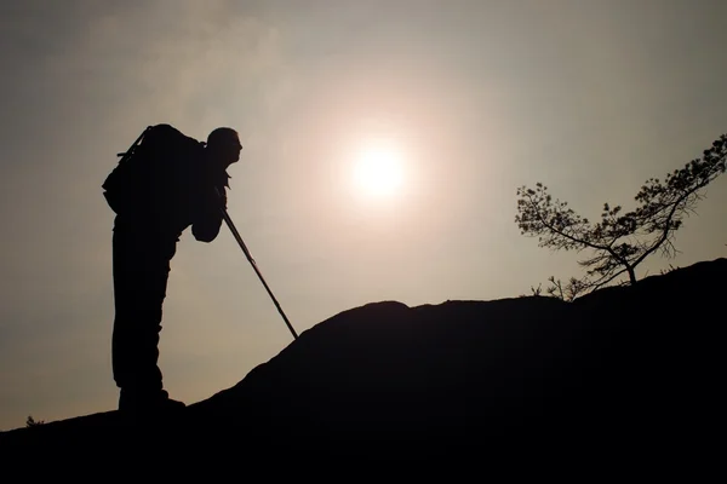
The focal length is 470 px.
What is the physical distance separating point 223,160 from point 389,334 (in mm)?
3230

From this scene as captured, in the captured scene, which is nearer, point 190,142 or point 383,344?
point 383,344

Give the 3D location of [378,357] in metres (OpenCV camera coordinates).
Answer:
(0.15, 1.16, 4.76)

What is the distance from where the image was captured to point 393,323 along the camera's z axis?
5254mm

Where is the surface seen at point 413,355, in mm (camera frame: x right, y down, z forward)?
(502, 1132, 4727)

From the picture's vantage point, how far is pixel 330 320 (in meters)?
5.50

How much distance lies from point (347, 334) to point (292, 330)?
54.3 inches

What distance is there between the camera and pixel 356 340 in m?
5.04

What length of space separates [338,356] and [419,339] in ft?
2.83

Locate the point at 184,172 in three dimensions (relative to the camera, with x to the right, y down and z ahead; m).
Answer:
(-2.18, -0.85, 5.78)

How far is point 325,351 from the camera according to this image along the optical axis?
501 cm

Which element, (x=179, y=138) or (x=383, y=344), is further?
(x=179, y=138)

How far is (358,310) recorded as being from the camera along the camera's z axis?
5.55m

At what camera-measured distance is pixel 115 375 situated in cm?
500

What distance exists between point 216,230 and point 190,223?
1.42 feet

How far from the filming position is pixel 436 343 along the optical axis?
15.9 ft

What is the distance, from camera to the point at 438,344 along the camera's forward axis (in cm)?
484

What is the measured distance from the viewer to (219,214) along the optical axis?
20.7 feet

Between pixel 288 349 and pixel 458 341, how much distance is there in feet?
6.22

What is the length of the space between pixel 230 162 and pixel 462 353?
395cm
